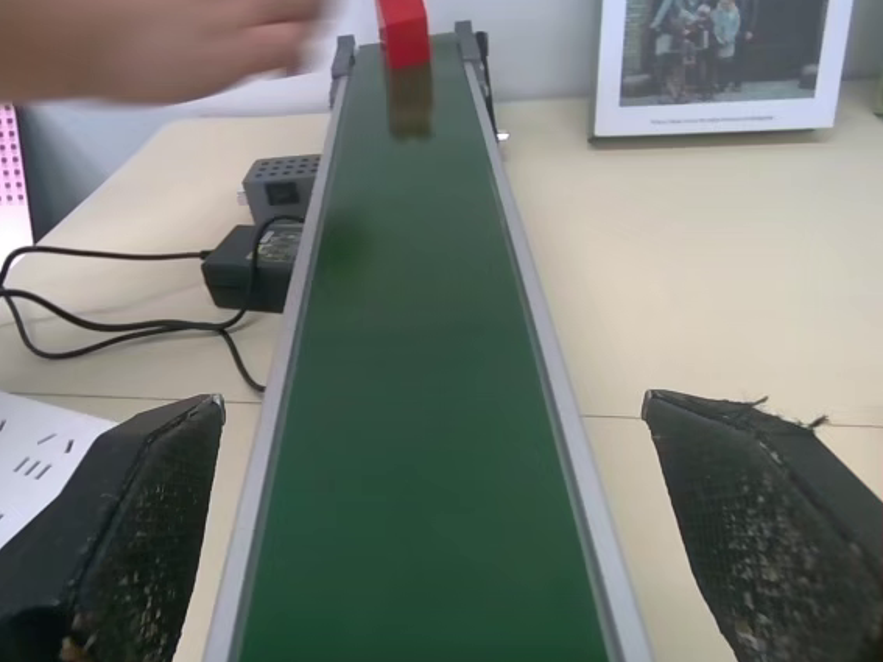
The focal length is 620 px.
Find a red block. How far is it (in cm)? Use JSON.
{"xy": [402, 8], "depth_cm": 46.7}
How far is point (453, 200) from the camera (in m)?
0.292
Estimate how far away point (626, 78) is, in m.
0.461
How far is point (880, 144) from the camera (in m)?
0.433
